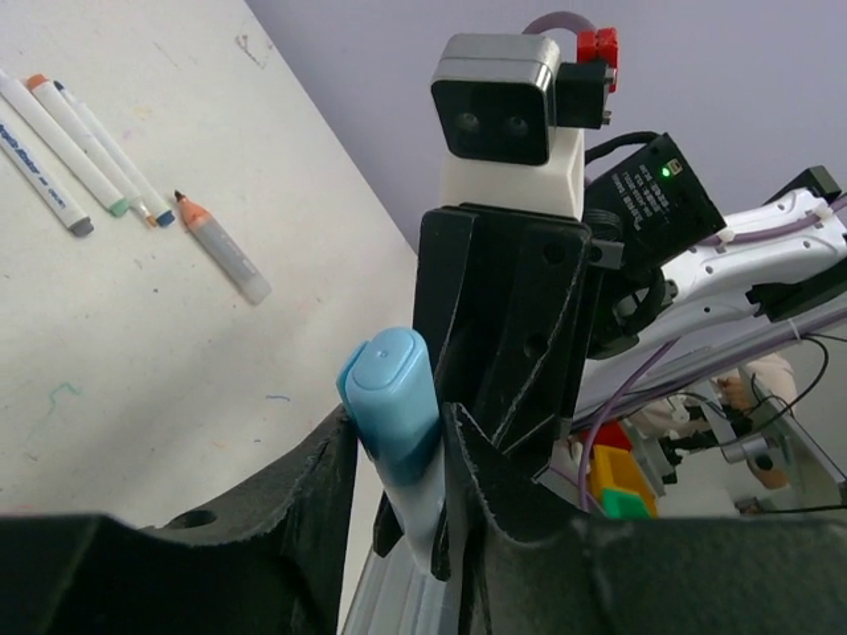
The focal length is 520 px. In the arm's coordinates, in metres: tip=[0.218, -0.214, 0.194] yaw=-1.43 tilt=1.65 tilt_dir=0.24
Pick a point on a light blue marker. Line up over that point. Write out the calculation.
Light blue marker: at (387, 386)
Where the gripper would land: (60, 578)
Error right in the picture ≈ -0.024 m, ignoring height (the point only appears right of the landing spot because of the viewpoint)
Error up in the picture ≈ -0.018 m, ignoring height (the point only appears above the landing spot because of the viewpoint)
Picture right, in the arm's axes = (cos(yaw), sin(yaw)) = (cos(-1.43), sin(-1.43)) = (0.140, -0.990)
Picture up, in the arm's axes = (-sin(yaw), cos(yaw)) = (0.990, 0.140)
Move = error right * picture right + error up * picture up = -0.024 * (0.140, -0.990) + (-0.018) * (0.990, 0.140) = (-0.021, 0.021) m
New position = tip + move = (0.218, -0.214) + (-0.021, 0.021) = (0.197, -0.193) m
Length of the move = sqrt((-0.021)^2 + 0.021^2) = 0.030 m
Lined up already (within 0.02 m)? 0.030 >= 0.02, so no
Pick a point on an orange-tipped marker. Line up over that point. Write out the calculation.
Orange-tipped marker: at (201, 224)
Where the gripper would land: (60, 578)
Error right in the picture ≈ -0.032 m, ignoring height (the point only appears right of the landing spot because of the viewpoint)
Error up in the picture ≈ 0.248 m
Picture right, in the arm's axes = (cos(yaw), sin(yaw)) = (cos(-1.43), sin(-1.43)) = (0.140, -0.990)
Picture up, in the arm's axes = (-sin(yaw), cos(yaw)) = (0.990, 0.140)
Move = error right * picture right + error up * picture up = -0.032 * (0.140, -0.990) + 0.248 * (0.990, 0.140) = (0.241, 0.066) m
New position = tip + move = (0.218, -0.214) + (0.241, 0.066) = (0.459, -0.148) m
Length of the move = sqrt(0.241^2 + 0.066^2) = 0.250 m
Lined up already (within 0.02 m)? 0.250 >= 0.02, so no
